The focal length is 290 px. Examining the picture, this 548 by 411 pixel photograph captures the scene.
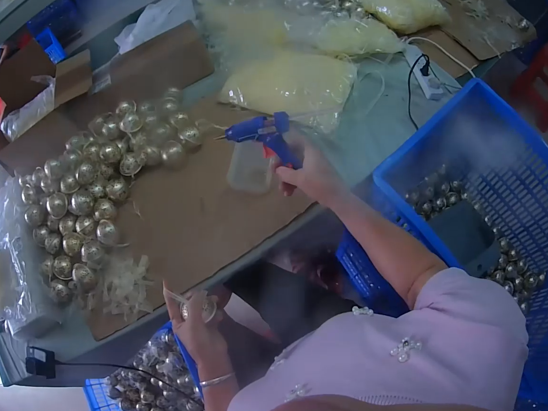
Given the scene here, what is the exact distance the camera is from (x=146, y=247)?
1.822 ft

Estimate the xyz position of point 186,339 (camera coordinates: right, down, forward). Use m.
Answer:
(-0.127, 0.207, 0.400)

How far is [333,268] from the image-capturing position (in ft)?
3.785

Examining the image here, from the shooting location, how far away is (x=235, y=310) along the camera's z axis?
0.771 meters

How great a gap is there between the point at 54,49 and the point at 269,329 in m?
2.475

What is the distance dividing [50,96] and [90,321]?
0.548m

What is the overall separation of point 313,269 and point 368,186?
2.152 ft

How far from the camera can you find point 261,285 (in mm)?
679

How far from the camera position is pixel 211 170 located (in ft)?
1.942

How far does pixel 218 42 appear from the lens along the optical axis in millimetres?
716

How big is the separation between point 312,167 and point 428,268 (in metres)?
0.258

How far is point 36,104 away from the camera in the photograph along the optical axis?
0.529 meters

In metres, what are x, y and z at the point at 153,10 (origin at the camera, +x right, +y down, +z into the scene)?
(-0.408, -0.682, 0.794)

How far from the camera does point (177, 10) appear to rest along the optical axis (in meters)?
0.792

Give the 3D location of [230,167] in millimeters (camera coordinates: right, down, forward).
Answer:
(-86, -76, 574)

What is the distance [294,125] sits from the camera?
628mm

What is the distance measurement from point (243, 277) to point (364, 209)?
367 mm
